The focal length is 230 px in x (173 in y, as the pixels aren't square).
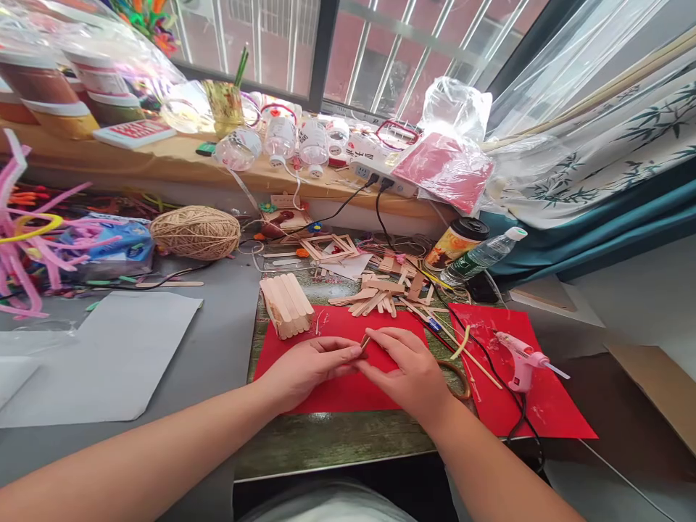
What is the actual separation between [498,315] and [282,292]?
498 millimetres

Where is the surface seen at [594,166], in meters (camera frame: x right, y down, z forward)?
(0.530, -0.269, 0.474)

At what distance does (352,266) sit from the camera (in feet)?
1.74

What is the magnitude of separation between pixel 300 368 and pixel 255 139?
524mm

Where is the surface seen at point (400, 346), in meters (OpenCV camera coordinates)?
(0.068, 0.145, 0.283)

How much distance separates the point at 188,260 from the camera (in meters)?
0.46

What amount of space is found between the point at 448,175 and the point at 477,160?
0.14 meters

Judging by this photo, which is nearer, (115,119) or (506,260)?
(115,119)

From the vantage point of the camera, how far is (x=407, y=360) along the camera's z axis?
0.882ft

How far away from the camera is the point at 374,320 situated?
0.44 meters

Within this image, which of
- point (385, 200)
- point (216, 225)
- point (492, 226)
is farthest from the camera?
point (492, 226)

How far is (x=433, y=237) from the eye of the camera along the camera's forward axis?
0.68m

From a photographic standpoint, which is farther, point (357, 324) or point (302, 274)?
point (302, 274)

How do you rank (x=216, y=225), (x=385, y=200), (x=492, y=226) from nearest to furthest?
(x=216, y=225) < (x=385, y=200) < (x=492, y=226)

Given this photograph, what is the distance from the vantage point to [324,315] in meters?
0.42

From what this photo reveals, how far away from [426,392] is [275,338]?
244 millimetres

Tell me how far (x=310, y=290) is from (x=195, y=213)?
0.26m

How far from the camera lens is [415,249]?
2.072 ft

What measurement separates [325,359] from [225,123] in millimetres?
622

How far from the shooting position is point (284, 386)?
0.26 m

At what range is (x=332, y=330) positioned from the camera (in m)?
0.41

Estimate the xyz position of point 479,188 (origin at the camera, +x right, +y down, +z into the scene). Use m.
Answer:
(0.316, -0.230, 0.542)

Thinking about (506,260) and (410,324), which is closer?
(410,324)
